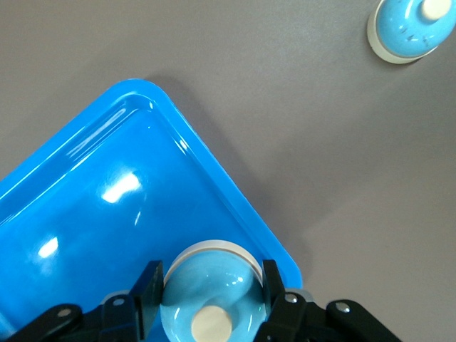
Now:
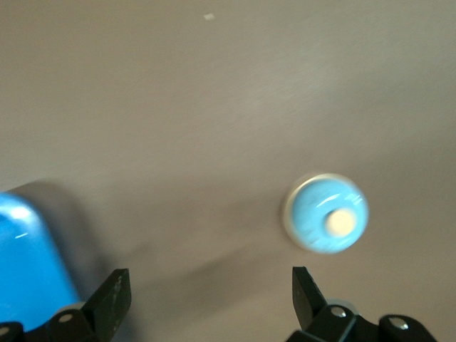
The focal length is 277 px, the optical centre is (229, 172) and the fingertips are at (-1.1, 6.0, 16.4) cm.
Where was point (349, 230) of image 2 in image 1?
[447, 8]
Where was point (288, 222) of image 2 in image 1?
[376, 42]
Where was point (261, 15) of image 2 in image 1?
out of view
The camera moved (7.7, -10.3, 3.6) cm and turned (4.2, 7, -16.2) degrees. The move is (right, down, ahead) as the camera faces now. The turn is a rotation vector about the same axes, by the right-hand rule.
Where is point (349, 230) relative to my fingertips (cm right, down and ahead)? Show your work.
Match in image 1: (447, 8)
Lens distortion: small
Without the rotation = (447, 8) rotated by (-4.2, -7, 16.2) degrees = (421, 101)
Disparity in y = 101 − 230 = -129 px
Pixels from centre = 101 − 172 = -71 px
Depth = (focal length × move down − pixels from centre × move ahead) / disparity = (277 × (-10.3) − (-71) × 3.6) / (-129) = (-2853.1 − (-255.6)) / (-129) = -2597.5 / (-129) = 20.1 cm
Right of the camera = (x − centre x) × depth / focal length = (349 − 229) × 20.1 / 277 = 8.7 cm
Down from the camera = (y − centre y) × depth / focal length = (230 − 172) × 20.1 / 277 = 4.2 cm
Offset = (right, down, depth) − fingertips = (8.7, 4.2, 20.1) − (-1.1, 6.0, 16.4) = (9.8, -1.8, 3.7) cm
Would the fingertips close on that exact spot? no
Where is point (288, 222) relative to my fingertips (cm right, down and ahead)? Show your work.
Match in image 1: (376, 42)
Lens distortion: small
Without the rotation = (376, 42) rotated by (-4.2, -7, 16.2) degrees = (357, 110)
Disparity in y = 110 − 222 = -112 px
Pixels from centre = 110 − 172 = -62 px
Depth = (focal length × move down − pixels from centre × move ahead) / disparity = (277 × (-10.3) − (-62) × 3.6) / (-112) = (-2853.1 − (-223.2)) / (-112) = -2629.9 / (-112) = 23.5 cm
Right of the camera = (x − centre x) × depth / focal length = (288 − 229) × 23.5 / 277 = 5.0 cm
Down from the camera = (y − centre y) × depth / focal length = (222 − 172) × 23.5 / 277 = 4.2 cm
Offset = (right, down, depth) − fingertips = (5.0, 4.2, 23.5) − (-1.1, 6.0, 16.4) = (6.1, -1.8, 7.1) cm
Would the fingertips close on that exact spot? no
